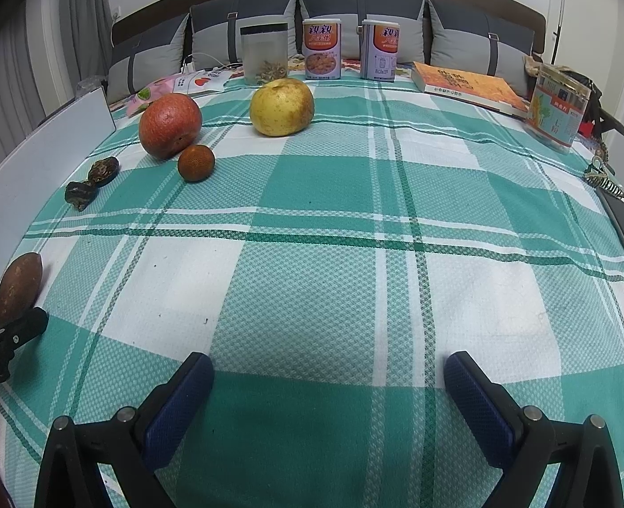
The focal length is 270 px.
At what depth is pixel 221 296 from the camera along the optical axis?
0.13m

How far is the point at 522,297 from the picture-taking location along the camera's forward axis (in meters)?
0.12

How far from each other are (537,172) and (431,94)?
0.23 meters

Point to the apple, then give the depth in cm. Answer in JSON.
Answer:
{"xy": [170, 126], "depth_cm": 20.8}

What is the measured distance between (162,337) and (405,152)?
226 millimetres

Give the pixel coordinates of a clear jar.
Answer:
(264, 54)

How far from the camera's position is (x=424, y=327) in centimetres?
11.4

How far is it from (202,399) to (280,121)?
0.23 meters

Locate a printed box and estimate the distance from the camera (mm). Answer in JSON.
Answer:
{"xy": [470, 89], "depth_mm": 346}

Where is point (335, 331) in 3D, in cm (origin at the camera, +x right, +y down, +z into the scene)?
(1.0, 3.4, 11.6)

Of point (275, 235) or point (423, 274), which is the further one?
point (275, 235)

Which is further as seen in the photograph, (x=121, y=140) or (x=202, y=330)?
(x=121, y=140)

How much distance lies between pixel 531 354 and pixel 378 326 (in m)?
0.08

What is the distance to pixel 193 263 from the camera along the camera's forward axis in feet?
0.48

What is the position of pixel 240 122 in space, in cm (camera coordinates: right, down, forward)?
(-8.4, -15.1, 28.2)

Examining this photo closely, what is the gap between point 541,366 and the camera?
0.09m

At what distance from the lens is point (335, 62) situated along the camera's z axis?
384 millimetres

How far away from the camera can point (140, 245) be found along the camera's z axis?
16.2 centimetres

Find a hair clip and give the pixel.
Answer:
[601, 177]

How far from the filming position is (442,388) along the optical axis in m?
0.09

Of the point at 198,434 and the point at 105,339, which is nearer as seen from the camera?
the point at 198,434
